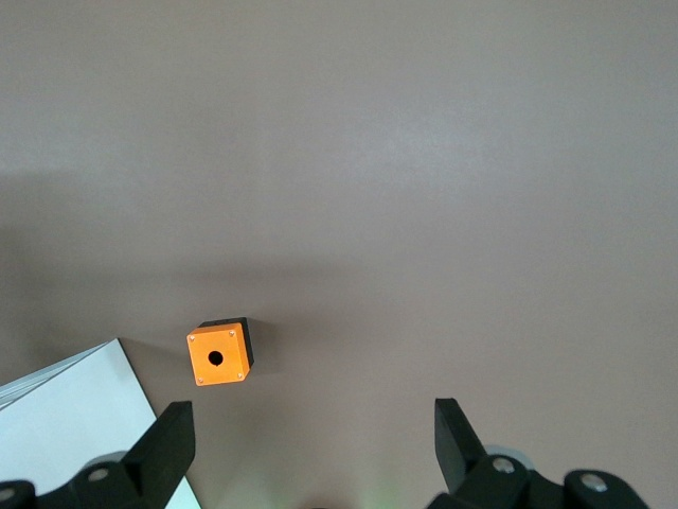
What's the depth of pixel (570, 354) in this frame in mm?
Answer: approximately 631 millimetres
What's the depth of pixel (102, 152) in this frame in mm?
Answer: approximately 606 millimetres
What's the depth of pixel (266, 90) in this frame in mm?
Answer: approximately 588 millimetres
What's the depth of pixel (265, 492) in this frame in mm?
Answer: approximately 680 millimetres
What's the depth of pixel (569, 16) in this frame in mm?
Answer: approximately 561 millimetres
